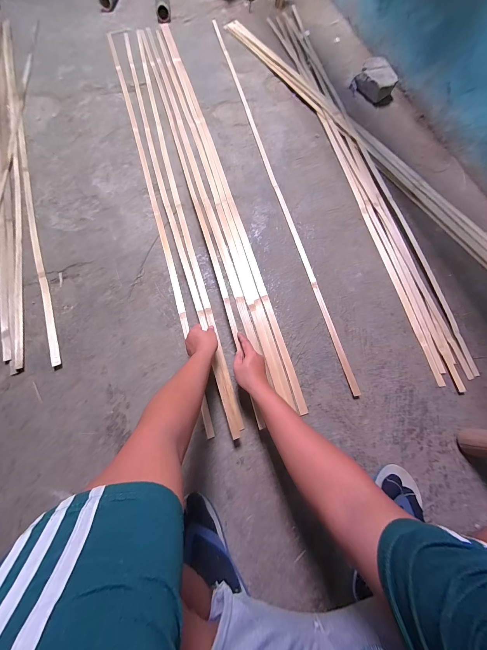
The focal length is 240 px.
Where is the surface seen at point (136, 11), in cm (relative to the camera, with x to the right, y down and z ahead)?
(-55.5, -163.1, 124.2)

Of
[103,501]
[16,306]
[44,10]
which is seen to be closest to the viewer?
[103,501]

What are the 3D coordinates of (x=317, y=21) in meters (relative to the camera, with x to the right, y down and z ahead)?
(0.398, -1.643, 1.291)

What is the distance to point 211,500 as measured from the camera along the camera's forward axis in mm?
556

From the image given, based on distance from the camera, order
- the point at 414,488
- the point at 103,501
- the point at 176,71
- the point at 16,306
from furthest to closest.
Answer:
the point at 176,71 > the point at 16,306 > the point at 414,488 > the point at 103,501

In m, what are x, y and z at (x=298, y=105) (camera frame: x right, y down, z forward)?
(0.234, -0.938, 1.021)

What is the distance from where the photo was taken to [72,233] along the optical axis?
80.6 cm

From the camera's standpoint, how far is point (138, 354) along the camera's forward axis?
677 millimetres

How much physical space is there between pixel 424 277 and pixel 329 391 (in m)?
0.48

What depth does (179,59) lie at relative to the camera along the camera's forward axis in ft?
3.69

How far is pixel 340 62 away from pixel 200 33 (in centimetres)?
71.6

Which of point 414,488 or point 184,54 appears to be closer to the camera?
point 414,488

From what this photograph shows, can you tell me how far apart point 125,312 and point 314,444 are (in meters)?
0.62

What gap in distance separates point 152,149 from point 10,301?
2.435 feet

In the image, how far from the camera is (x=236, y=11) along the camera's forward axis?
128.8 cm

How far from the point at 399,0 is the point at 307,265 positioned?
115.6 cm

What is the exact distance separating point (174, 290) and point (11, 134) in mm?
1006

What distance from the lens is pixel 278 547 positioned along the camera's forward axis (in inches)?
21.08

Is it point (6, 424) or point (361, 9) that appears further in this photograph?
point (361, 9)

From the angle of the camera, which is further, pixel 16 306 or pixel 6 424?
pixel 16 306

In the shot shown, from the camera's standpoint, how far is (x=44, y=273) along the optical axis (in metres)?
0.76

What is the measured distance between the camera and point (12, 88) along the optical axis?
106.6 centimetres

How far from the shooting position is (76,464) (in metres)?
0.57
